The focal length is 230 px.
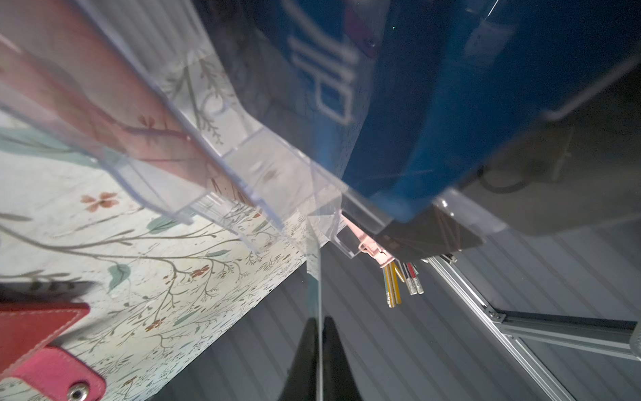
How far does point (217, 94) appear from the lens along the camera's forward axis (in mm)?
85

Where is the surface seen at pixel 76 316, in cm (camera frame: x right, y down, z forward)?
(-11.9, 5.3, 11.1)

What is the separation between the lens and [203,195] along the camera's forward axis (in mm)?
125

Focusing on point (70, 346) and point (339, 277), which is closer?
point (70, 346)

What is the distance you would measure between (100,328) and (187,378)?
54.6 cm

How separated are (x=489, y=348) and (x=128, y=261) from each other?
0.810 meters

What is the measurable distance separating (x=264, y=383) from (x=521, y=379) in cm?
65.4

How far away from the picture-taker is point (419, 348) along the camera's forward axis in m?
0.602

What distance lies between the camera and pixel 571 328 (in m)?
0.440

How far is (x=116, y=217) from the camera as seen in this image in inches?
3.80

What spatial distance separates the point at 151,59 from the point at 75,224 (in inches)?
2.68

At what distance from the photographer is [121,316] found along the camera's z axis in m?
0.161

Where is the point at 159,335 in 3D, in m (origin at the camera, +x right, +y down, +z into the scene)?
(-0.175, 0.137, 0.248)

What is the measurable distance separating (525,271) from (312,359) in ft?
1.930

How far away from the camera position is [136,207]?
0.328ft

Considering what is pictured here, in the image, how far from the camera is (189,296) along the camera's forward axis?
0.223 metres

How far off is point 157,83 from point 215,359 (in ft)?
2.230

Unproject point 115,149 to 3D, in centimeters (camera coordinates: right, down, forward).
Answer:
(-6.9, -1.6, 7.6)

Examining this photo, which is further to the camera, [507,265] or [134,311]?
[507,265]

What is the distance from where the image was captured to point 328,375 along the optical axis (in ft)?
0.213

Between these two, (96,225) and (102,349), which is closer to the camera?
(96,225)

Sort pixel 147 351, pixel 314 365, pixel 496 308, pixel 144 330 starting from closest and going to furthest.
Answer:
pixel 314 365 → pixel 144 330 → pixel 147 351 → pixel 496 308

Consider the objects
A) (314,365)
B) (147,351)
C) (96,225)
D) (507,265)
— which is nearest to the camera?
(314,365)
